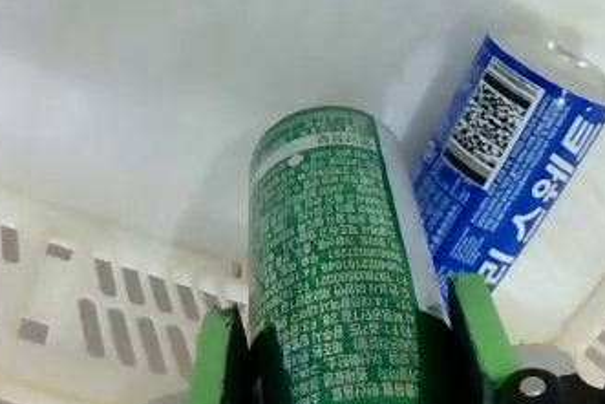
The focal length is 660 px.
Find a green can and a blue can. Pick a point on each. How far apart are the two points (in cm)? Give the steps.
Green can: at (335, 278), depth ≈ 14.0 cm
Blue can: at (514, 152), depth ≈ 21.3 cm
Gap across the image ≈ 6.5 cm
Depth gap = 21.3 - 14.0 = 7.3 cm
Straight-line distance = √(gap across the image² + depth gap²) = √(6.5² + 7.3²) = 9.8 cm
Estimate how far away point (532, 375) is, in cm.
10.3
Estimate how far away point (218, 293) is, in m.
0.272
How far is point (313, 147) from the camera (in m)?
0.182
